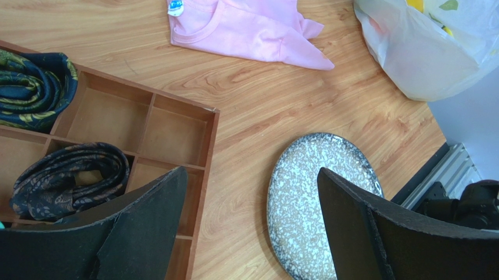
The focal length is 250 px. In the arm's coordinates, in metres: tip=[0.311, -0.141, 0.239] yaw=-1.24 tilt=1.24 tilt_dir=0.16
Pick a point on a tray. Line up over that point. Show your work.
Tray: at (209, 153)
Going straight down, the gripper lands at: (180, 203)
Offset right in the picture ≈ 0.023 m
Offset up in the picture ≈ 0.063 m
Picture right, in the arm's axes = (cos(yaw), sin(yaw)) = (cos(-1.24), sin(-1.24)) = (0.325, -0.946)
Picture up, in the arm's axes = (-sin(yaw), cos(yaw)) = (0.946, 0.325)
Move = offset right × picture right + offset up × picture up = 0.023 × (0.325, -0.946) + 0.063 × (0.946, 0.325) = (0.067, -0.001) m
New position = tip + move = (0.311, -0.141) + (0.067, -0.001) = (0.378, -0.142) m
Distance to move = √(0.067² + (-0.001)²) = 0.067 m
Lined up before moving (within 0.02 m)? 0.067 ≥ 0.02, so no
